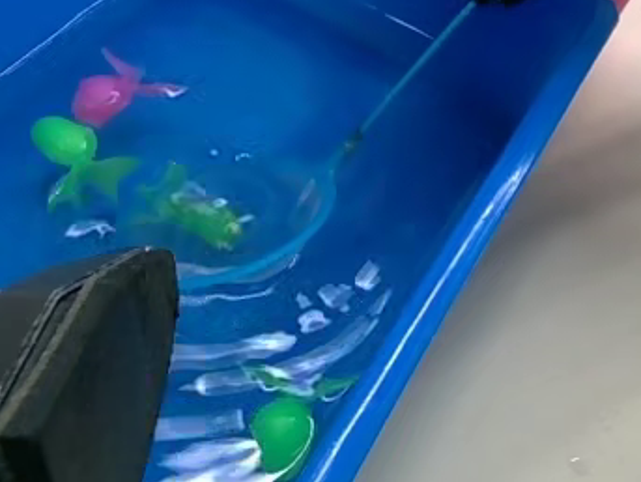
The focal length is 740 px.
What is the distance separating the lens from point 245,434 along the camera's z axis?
21.5 centimetres

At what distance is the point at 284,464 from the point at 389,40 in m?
0.185

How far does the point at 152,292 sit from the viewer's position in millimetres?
90

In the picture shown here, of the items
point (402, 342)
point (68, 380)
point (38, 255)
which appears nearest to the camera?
point (68, 380)

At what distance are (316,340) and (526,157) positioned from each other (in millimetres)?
87

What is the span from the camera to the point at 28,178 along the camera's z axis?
10.17 inches

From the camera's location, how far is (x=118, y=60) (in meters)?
0.293

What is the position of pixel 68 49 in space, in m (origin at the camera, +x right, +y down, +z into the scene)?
(-0.091, -0.069, 0.281)

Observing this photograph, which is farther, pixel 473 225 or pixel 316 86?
pixel 316 86

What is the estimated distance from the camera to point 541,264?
0.960 feet

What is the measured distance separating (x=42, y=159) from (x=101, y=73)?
0.143ft

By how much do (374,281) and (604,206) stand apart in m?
0.131

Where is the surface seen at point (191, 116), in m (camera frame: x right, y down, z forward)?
(-0.048, -0.046, 0.285)

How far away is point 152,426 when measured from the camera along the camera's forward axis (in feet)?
0.293

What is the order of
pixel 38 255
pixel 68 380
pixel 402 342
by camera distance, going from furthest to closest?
pixel 38 255 → pixel 402 342 → pixel 68 380

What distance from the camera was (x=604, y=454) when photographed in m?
0.255

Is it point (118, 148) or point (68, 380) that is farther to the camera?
point (118, 148)

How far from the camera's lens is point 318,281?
0.822ft

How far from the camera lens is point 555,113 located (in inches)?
8.89

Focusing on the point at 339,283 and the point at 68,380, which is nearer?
the point at 68,380

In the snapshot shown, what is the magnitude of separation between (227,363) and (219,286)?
0.090ft

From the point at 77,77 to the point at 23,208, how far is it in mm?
58

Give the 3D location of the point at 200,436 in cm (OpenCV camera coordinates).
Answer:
(-3.5, 5.6, 21.2)
